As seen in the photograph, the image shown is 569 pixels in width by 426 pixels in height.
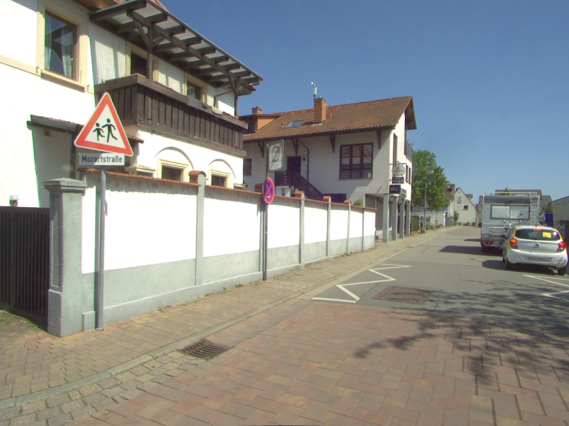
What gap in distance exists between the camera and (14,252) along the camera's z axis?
5.06 metres

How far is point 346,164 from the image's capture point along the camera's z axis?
23.4 m

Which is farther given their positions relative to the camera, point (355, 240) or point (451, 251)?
point (451, 251)

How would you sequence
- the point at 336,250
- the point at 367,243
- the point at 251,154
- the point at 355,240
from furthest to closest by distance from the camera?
the point at 251,154
the point at 367,243
the point at 355,240
the point at 336,250

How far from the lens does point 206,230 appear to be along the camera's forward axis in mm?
6711

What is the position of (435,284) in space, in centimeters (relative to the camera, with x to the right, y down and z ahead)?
(380, 174, 875)

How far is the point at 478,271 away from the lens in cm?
1127

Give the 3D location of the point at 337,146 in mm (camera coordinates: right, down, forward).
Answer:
(3547, -4251, 23429)

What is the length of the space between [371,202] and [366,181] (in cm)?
225

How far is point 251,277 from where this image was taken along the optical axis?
26.1 ft

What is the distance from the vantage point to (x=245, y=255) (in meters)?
7.85

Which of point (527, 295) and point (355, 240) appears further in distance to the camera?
point (355, 240)

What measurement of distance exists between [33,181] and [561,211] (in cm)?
6116

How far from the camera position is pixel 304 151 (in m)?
24.5

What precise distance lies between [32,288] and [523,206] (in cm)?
1792

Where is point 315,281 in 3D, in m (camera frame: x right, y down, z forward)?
(0.79, 1.66, 8.74)

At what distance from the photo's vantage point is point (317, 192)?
22.9 meters

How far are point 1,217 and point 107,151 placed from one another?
232 centimetres

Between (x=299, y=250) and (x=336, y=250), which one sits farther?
(x=336, y=250)

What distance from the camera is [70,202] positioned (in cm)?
430

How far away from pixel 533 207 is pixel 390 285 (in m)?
11.2

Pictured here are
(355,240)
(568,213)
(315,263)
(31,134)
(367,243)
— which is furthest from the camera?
(568,213)

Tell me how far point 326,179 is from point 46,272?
20.3 metres
